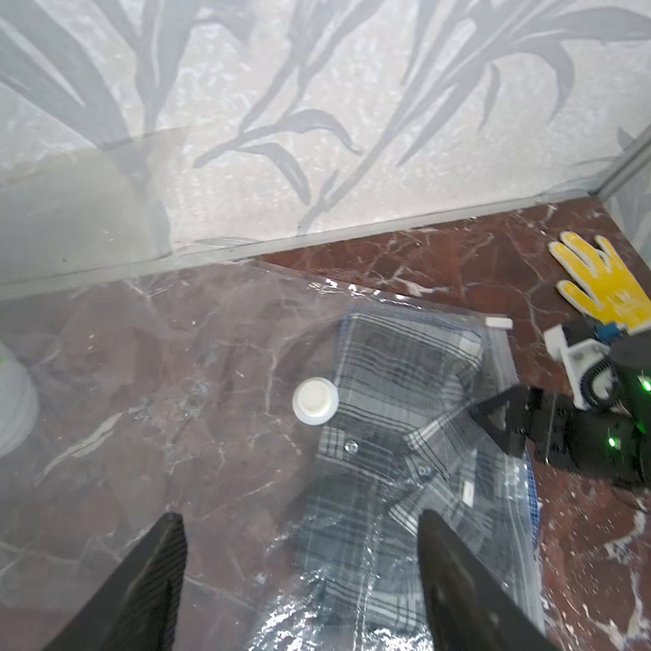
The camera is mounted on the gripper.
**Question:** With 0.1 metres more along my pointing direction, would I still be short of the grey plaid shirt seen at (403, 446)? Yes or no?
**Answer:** yes

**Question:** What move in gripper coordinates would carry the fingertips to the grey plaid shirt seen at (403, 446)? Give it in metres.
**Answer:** right by 0.122 metres, down by 0.233 metres, forward by 0.265 metres

